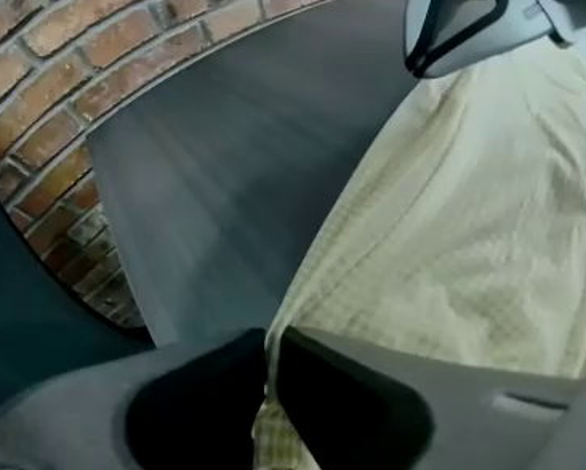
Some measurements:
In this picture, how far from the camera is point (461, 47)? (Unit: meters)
0.118 m, roughly.
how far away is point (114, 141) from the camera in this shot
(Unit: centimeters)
25.0 cm.
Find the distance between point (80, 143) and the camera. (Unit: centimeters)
Estimated at 27.6 cm.
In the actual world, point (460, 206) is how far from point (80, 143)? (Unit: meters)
0.474 m
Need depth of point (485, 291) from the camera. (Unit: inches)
4.9 in.
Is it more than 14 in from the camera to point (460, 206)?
no
